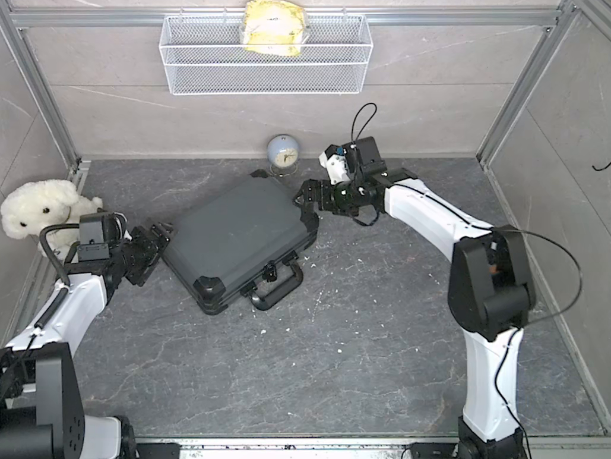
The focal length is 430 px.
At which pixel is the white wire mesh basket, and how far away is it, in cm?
(195, 57), 90.6 cm
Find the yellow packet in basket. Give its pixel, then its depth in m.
(272, 27), 0.877 m
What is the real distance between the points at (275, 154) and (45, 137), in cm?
61.3
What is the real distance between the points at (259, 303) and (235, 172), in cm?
40.5
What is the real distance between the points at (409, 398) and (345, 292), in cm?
24.0
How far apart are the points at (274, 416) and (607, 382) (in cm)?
68.9
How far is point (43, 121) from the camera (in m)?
1.127
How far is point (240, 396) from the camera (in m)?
0.830
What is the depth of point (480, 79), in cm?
108.1
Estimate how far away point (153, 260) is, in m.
0.809
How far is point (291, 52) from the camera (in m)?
0.903
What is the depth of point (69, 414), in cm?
44.3
